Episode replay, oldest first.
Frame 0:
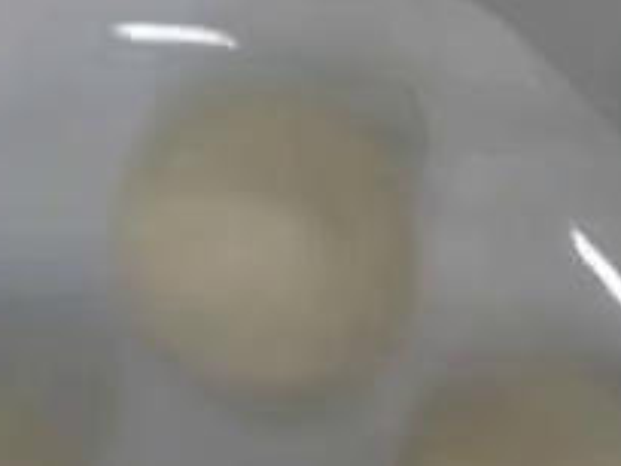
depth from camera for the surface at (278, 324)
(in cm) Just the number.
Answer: 29.1
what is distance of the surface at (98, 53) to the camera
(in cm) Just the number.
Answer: 28.4
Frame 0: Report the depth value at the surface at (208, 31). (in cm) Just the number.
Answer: 28.9
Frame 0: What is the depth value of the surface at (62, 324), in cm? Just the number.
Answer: 27.8
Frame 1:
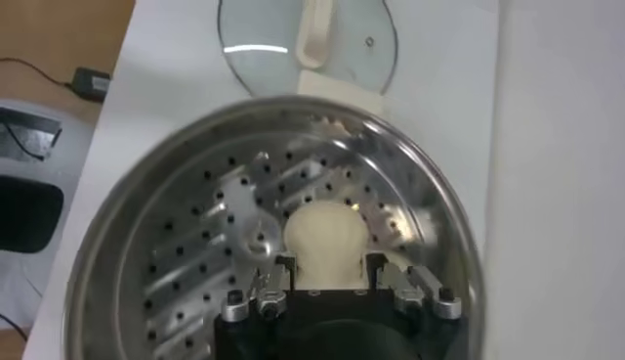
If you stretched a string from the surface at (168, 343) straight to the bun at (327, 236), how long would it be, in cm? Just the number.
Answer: 16.1
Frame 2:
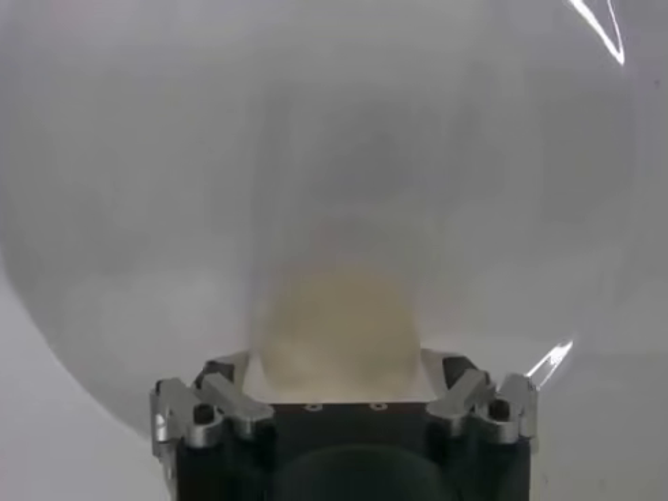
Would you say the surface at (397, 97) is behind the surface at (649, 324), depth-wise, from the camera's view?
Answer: no
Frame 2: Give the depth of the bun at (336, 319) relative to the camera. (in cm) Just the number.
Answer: 23.1
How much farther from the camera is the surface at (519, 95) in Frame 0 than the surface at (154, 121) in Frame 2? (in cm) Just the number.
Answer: 9.5
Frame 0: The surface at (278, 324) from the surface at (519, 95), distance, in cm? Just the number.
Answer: 9.6
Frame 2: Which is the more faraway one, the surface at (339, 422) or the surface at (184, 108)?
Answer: surface at (184, 108)
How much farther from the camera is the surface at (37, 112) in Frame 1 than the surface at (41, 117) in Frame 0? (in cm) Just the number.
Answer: 58.1
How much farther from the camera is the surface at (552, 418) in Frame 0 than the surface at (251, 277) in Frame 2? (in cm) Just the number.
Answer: 7.9
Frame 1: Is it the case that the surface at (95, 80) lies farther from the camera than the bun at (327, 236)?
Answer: yes
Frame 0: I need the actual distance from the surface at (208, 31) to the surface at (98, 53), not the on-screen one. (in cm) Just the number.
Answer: 2.8
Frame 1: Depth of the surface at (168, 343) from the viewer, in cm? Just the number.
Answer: 26.1
